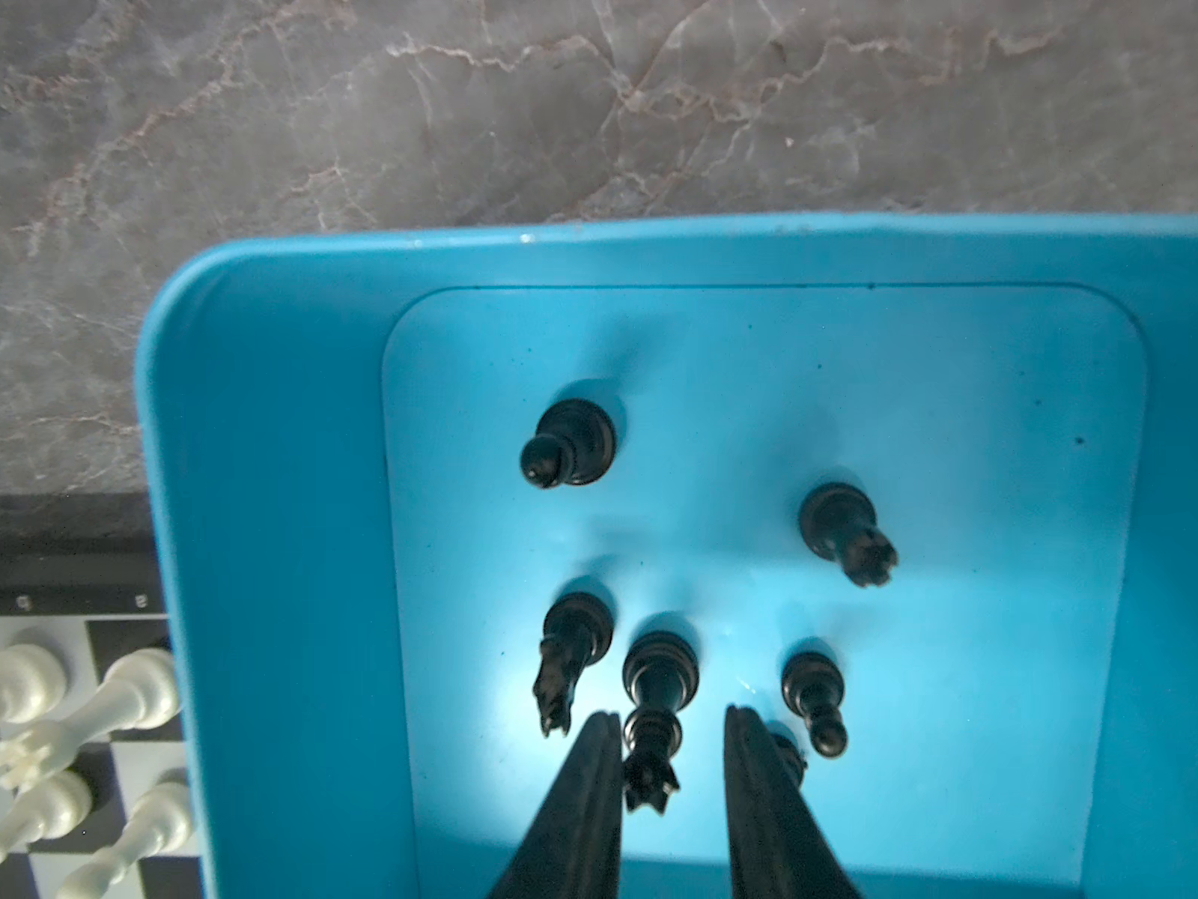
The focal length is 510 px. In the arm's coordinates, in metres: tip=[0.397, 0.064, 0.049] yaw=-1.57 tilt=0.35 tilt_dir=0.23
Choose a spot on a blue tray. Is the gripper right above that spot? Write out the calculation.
Blue tray: pixel (277, 545)
Spot straight below the gripper: (674, 643)
Gap right in the picture ≈ -0.071 m
Gap up in the picture ≈ 0.033 m
Picture right, in the arm's axes = (cos(yaw), sin(yaw)) = (cos(-1.57), sin(-1.57)) = (0.001, -1.000)
Picture up, in the arm's axes = (-sin(yaw), cos(yaw)) = (1.000, 0.001)
Move = gap right · picture right + gap up · picture up = -0.071 · (0.001, -1.000) + 0.033 · (1.000, 0.001) = (0.033, 0.071) m
Target = tip + move = (0.397, 0.064) + (0.033, 0.071) = (0.430, 0.135) m
Length of the move = √(0.033² + 0.071²) = 0.078 m
Lined up (within 0.02 m)? 0.078 ≥ 0.02, so no
